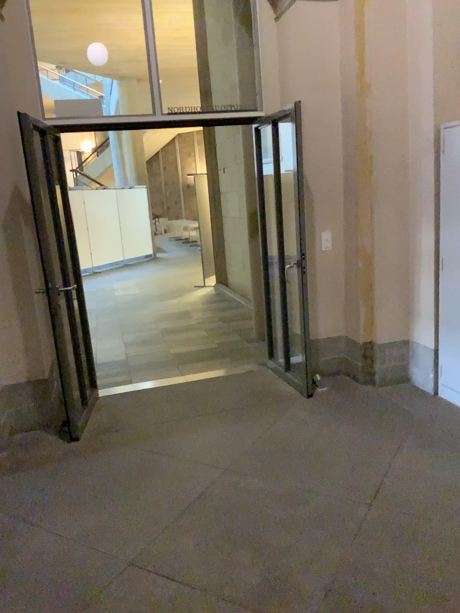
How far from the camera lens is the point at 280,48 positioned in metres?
4.07

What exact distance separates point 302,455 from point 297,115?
8.20 feet

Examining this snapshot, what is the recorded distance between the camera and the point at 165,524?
8.17ft

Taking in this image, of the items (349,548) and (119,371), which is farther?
(119,371)

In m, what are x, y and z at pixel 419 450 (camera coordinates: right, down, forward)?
(1.10, 0.87, 2.95)

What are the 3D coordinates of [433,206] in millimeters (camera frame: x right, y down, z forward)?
(1427, -655, 3562)

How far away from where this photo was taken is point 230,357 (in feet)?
16.1

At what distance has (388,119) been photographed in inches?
143

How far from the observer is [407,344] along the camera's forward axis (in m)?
3.95

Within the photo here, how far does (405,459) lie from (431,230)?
5.41 ft

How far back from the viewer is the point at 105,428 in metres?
3.61

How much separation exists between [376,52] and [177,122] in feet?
5.15

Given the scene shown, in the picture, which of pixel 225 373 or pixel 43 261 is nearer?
pixel 43 261

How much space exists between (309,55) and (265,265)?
5.70 ft

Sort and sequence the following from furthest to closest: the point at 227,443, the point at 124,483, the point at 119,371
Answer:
the point at 119,371, the point at 227,443, the point at 124,483

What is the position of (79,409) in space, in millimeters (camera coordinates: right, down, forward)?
(-1137, 833, 3875)

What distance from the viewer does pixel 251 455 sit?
10.1ft

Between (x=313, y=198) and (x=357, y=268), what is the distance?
645 mm

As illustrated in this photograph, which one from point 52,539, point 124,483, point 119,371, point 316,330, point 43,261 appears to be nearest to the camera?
point 52,539

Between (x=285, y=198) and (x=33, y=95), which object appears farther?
(x=285, y=198)

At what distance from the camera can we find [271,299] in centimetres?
457

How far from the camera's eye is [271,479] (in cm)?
281

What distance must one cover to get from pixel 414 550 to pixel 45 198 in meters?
3.00
